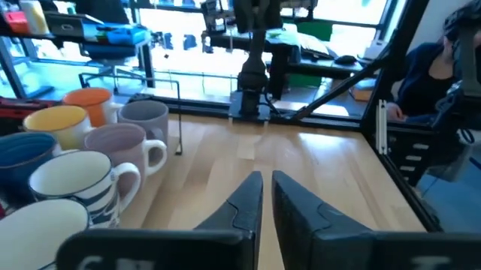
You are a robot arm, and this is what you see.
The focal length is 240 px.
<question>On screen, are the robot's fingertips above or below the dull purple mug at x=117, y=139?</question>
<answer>below</answer>
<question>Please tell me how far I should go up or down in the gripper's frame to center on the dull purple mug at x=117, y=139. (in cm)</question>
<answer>8.6 cm down</answer>
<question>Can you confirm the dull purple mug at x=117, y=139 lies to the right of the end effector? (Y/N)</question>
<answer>N</answer>
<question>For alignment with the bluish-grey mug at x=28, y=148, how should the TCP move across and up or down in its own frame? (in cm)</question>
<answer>33.0 cm left, then 8.3 cm down</answer>
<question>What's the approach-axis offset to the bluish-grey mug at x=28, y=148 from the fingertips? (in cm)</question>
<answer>23.4 cm</answer>
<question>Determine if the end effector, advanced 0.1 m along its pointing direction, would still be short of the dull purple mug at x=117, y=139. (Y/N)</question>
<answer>Y</answer>
